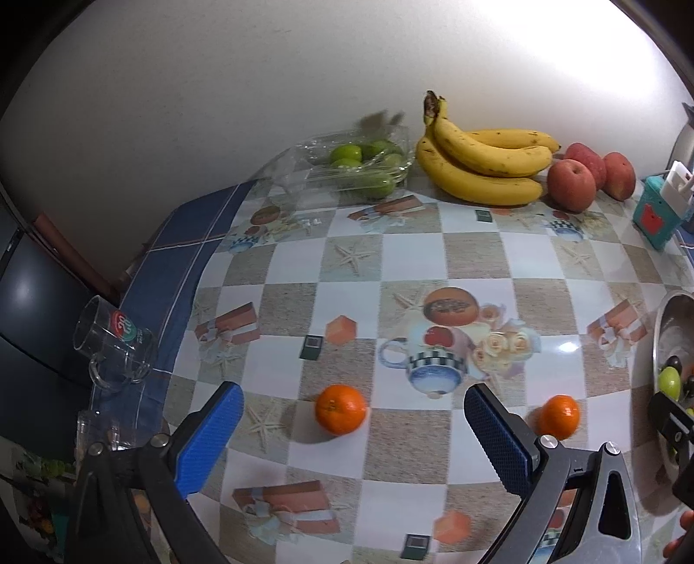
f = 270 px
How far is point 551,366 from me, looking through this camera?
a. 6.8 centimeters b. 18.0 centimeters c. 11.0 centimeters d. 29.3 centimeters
b
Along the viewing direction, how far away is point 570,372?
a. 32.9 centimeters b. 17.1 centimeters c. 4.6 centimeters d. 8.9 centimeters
b
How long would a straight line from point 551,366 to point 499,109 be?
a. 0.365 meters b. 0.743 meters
a
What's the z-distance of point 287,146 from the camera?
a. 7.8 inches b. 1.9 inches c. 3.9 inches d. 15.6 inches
d
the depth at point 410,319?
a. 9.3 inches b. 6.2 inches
a
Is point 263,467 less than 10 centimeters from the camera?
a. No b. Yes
a
